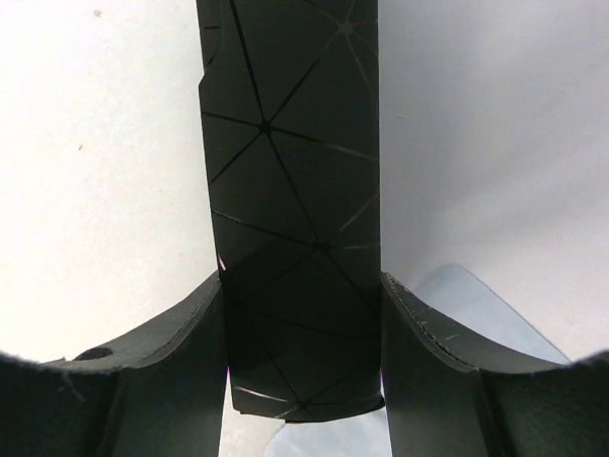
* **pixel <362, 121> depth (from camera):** 0.118 meters
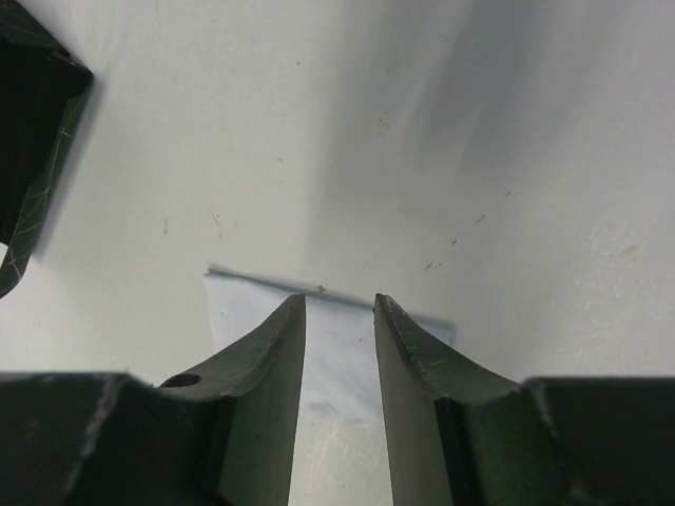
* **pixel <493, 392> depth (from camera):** 0.065 meters
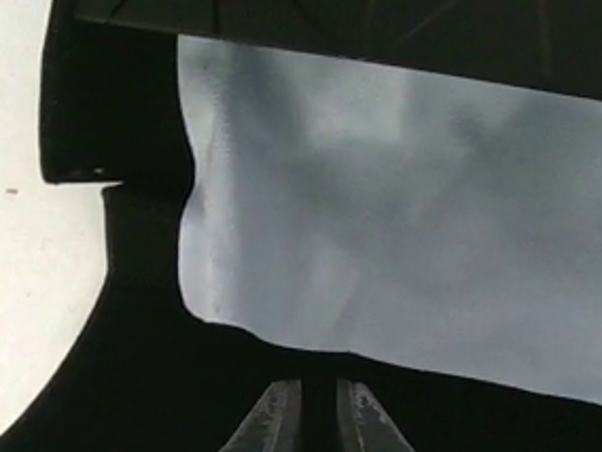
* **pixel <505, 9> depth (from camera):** 0.131 meters
